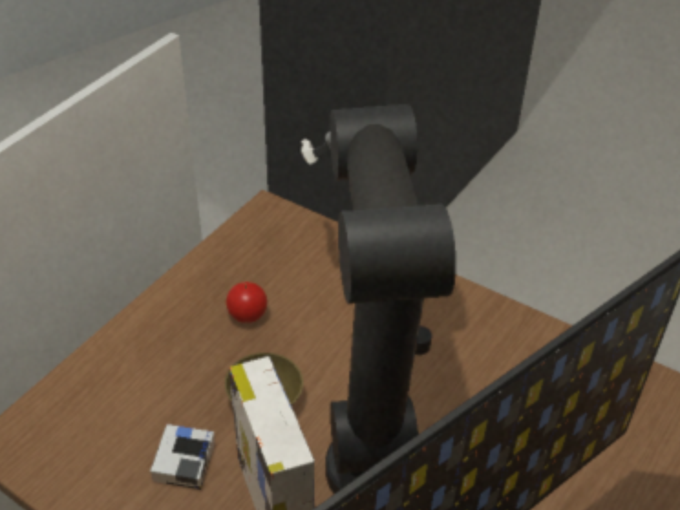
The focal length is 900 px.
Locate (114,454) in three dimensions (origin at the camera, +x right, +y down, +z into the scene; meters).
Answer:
(-0.328, 0.291, 1.277)

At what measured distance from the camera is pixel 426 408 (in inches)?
53.45

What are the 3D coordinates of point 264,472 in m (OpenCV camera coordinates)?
(-0.091, 0.259, 1.065)

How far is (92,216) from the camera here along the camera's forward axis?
1618mm

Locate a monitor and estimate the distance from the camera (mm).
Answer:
(478,498), 985 mm

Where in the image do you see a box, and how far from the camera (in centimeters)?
(183, 457), 124.5 centimeters

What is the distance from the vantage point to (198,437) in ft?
4.170

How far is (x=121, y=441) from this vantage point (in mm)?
1294

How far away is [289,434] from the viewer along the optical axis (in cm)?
106.5

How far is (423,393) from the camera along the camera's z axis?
4.520ft

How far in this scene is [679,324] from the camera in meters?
2.455

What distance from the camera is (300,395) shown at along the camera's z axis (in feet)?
4.486
